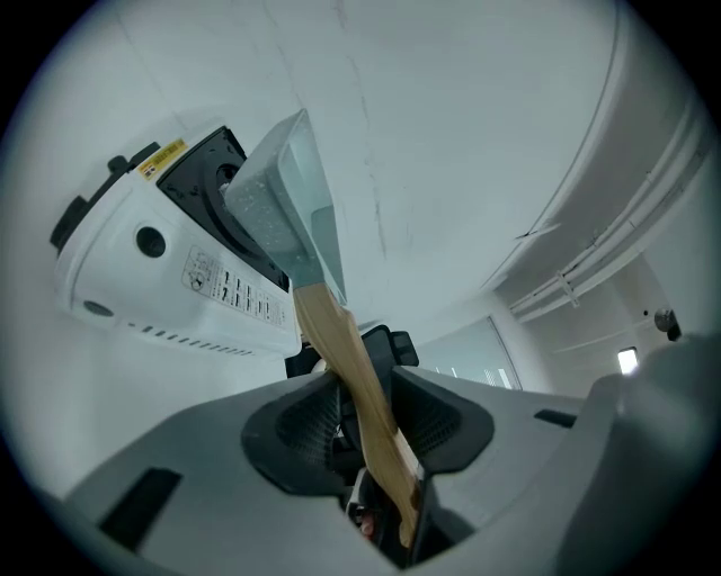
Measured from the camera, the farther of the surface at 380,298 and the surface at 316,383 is the surface at 380,298.
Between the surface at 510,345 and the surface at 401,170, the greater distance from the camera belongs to the surface at 510,345.
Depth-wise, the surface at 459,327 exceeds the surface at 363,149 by 167.6 cm.
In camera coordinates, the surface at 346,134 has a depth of 29.8 cm.
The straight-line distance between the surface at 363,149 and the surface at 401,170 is 12.8 cm.
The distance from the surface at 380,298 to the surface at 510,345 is 200.0 cm.
